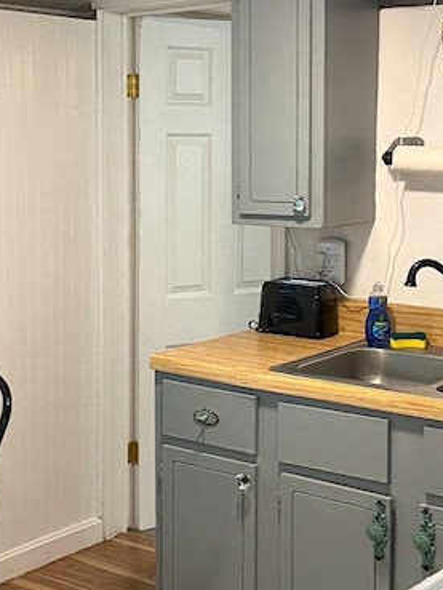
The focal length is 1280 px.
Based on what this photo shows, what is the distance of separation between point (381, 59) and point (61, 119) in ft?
3.90

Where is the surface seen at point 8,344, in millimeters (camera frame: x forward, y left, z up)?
(4419, 735, -171)

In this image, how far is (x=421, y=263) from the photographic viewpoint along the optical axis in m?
3.64

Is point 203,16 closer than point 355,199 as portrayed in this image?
No

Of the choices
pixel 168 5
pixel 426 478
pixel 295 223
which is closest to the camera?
pixel 426 478

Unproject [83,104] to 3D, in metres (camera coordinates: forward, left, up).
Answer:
(4.66, 0.49, 0.68)

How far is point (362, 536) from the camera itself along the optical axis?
3.34 metres

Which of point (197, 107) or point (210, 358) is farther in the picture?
point (197, 107)

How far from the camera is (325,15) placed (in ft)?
12.2

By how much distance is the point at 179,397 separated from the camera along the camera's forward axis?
12.1ft

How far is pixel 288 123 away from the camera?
3798 millimetres

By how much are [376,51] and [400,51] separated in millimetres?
77

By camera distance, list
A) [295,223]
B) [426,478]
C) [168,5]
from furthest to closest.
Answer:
[168,5] → [295,223] → [426,478]

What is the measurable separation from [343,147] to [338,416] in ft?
2.97

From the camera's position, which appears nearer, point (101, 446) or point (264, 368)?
point (264, 368)

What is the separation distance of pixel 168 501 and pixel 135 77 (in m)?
1.71

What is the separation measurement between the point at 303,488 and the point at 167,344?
1.59 m

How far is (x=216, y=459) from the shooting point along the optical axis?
3.62 meters

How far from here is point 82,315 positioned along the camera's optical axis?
4737mm

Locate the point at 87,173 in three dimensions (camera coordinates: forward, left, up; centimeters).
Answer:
(470, 49, 44)

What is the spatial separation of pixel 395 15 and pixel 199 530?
1.65 metres

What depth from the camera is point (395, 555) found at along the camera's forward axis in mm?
3290

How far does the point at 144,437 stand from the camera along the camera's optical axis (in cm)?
495
